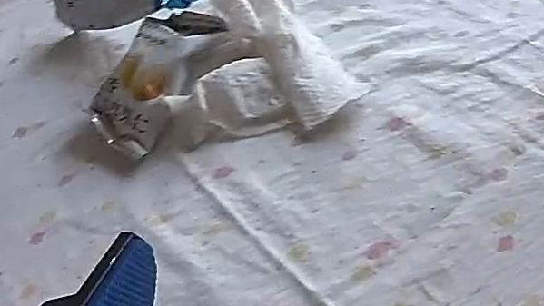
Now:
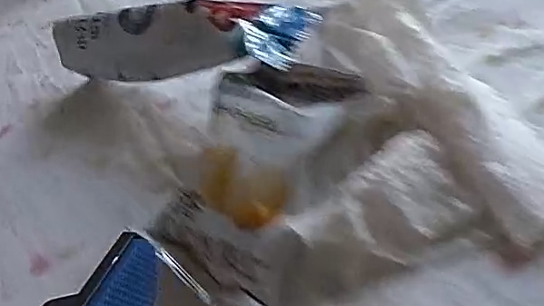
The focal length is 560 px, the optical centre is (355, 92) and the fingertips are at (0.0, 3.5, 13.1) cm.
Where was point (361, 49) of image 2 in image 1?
[232, 7]
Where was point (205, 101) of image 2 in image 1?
[134, 34]
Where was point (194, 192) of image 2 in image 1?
[115, 78]
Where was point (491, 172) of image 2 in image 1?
[298, 83]
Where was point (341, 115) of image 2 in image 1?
[207, 41]
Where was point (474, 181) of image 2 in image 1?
[286, 88]
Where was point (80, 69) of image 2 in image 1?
[68, 23]
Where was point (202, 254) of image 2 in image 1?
[112, 115]
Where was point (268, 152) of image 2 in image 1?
[158, 57]
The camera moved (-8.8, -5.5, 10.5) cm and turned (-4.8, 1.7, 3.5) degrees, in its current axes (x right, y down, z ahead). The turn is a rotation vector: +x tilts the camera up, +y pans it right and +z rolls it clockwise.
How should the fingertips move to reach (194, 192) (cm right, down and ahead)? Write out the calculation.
In image 1: (115, 78)
Lens distortion: noticeable, but triangulation still works here
Corrected for the turn = (115, 78) rotated by (4.8, -1.7, -3.5) degrees = (92, 46)
Parallax in y = 46 − 192 = -146 px
Pixels from centre = 46 − 92 = -46 px
Depth = (focal length × move down − pixels from centre × move ahead) / parallax = (560 × (-5.5) − (-46) × 10.5) / (-146) = (-3080 − (-483)) / (-146) = -2597 / (-146) = 17.8 cm
Right of the camera ≈ -5.3 cm
Down from the camera ≈ 3.3 cm
From the fingertips = (right, down, depth) − fingertips = (-5.3, 3.3, 17.8) − (0.0, 3.5, 13.1) = (-5.3, -0.2, 4.7) cm
If I closed now, would that point be between the fingertips? no
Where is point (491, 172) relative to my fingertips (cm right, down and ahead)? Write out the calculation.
In image 1: (298, 83)
Lens distortion: small
Corrected for the turn = (298, 83) rotated by (4.8, -1.7, -3.5) degrees = (279, 40)
Parallax in x = 279 − 491 = -212 px
Pixels from centre = 279 − 355 = -76 px
Depth = (focal length × move right − pixels from centre × move ahead) / parallax = (560 × (-8.8) − (-76) × 10.5) / (-212) = (-4928 − (-798)) / (-212) = -4130 / (-212) = 19.5 cm
Right of the camera ≈ 4.9 cm
Down from the camera ≈ 2.8 cm
From the fingertips = (right, down, depth) − fingertips = (4.9, 2.8, 19.5) − (0.0, 3.5, 13.1) = (4.9, -0.7, 6.4) cm
If I closed now, would that point be between the fingertips? no
